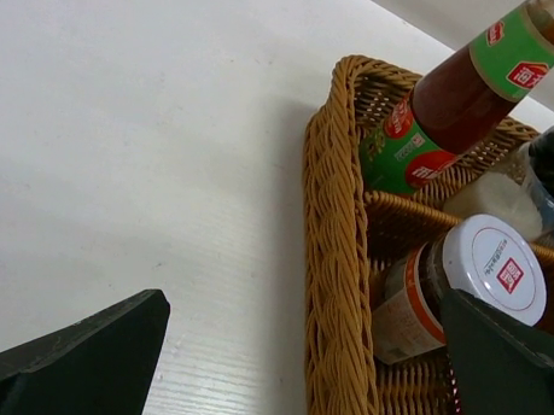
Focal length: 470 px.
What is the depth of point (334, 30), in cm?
43.8
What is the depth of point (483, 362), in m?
0.112
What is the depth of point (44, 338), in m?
0.101
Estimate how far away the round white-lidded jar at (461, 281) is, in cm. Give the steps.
Physical size ≈ 8.7 cm
Opposite edges: (379, 304), (537, 260)
Apparent size = √((537 − 379)² + (304 − 260)²) = 164 px
Distance from the camera = focal length × physical size / apparent size = 470 × 8.7 / 164 = 24.9 cm
